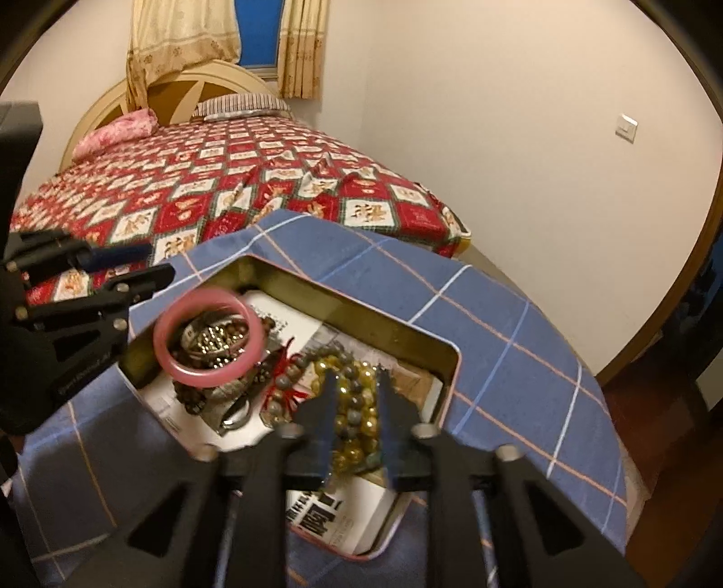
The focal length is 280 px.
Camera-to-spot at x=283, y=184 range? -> 1.4 ft
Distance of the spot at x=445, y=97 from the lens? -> 3.8 ft
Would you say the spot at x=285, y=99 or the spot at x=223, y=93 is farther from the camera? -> the spot at x=285, y=99
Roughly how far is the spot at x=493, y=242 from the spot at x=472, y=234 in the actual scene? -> 0.5 ft
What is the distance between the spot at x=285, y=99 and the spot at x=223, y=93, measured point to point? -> 1.6 ft
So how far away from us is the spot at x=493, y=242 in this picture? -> 4.1 ft
